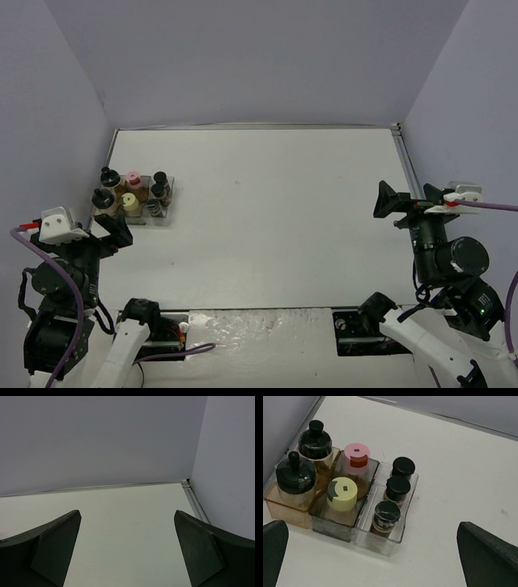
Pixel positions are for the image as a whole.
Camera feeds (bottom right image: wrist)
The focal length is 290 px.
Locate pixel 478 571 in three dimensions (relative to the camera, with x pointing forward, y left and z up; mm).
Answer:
(117, -36, -33)

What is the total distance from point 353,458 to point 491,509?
322 millimetres

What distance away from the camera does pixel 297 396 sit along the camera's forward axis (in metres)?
0.654

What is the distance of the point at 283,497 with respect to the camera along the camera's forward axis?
0.466 m

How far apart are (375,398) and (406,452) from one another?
0.737 feet

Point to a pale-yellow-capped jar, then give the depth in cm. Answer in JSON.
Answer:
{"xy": [343, 494], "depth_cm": 44.4}

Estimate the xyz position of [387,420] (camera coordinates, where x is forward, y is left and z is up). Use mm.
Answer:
(738, 9, 182)

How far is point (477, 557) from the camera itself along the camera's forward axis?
0.118 meters

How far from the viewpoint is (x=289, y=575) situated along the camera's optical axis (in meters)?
0.462

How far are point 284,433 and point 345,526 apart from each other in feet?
1.004

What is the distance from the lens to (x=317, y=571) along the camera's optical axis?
475 millimetres

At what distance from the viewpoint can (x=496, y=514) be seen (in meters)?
0.612

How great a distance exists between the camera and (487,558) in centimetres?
10.6

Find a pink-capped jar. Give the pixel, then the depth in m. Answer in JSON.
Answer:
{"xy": [358, 453], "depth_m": 0.499}

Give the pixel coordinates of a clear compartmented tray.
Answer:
(384, 544)

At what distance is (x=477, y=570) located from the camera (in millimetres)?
118

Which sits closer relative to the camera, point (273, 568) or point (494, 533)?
point (273, 568)

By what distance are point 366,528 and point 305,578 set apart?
13.9 cm

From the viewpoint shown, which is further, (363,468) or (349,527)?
(363,468)

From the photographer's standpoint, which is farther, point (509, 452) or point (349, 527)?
point (509, 452)
